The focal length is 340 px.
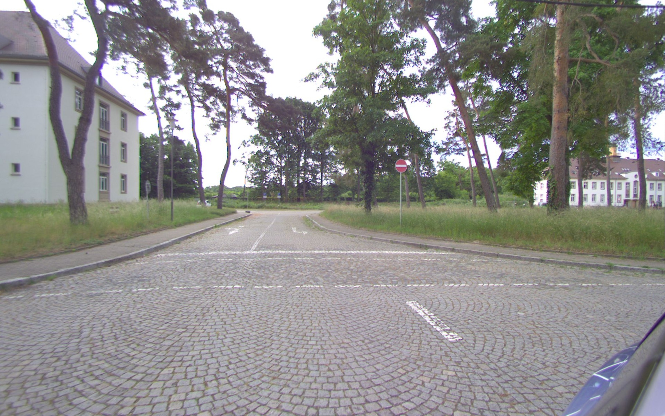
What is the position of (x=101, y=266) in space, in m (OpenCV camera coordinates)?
(-5.44, 1.44, 8.26)

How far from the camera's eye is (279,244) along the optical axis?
11905mm

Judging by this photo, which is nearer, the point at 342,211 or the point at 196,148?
the point at 342,211

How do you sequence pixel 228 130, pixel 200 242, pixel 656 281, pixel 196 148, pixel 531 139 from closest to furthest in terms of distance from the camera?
pixel 656 281
pixel 200 242
pixel 531 139
pixel 228 130
pixel 196 148

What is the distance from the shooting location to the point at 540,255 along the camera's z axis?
9.96 meters

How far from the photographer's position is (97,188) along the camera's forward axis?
34604mm

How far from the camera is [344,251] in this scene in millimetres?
10300

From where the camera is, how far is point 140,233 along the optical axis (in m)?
13.6

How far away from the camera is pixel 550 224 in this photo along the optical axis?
11.5m

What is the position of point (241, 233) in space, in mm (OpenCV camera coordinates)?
(-3957, 1272, 15648)

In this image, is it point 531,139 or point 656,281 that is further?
point 531,139

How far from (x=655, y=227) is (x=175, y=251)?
14135 mm

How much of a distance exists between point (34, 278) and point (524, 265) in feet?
35.9

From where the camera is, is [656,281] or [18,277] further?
[656,281]

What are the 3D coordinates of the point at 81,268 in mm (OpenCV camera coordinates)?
(-5557, 1386, 7753)

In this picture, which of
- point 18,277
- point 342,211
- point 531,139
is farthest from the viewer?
point 342,211

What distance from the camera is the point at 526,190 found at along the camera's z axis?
919 inches

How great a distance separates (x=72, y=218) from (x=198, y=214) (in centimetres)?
1221

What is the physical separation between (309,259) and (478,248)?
5836 millimetres

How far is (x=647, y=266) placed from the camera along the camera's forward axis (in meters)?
8.39

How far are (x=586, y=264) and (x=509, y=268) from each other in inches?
103

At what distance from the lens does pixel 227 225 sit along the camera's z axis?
66.1 feet

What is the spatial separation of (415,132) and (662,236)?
10685 millimetres
